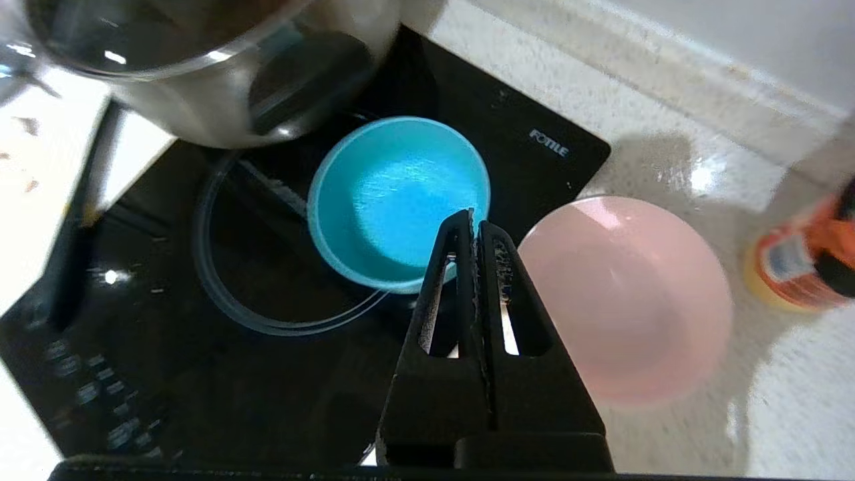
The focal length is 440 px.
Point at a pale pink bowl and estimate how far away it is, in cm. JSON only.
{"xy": [624, 269], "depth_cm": 29.6}
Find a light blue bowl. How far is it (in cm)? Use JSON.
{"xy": [402, 172], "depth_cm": 31.5}
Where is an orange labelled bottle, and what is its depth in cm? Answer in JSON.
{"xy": [799, 259], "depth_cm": 24.1}
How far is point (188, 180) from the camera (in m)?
0.366
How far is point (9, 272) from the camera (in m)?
0.373
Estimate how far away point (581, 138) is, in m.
0.326
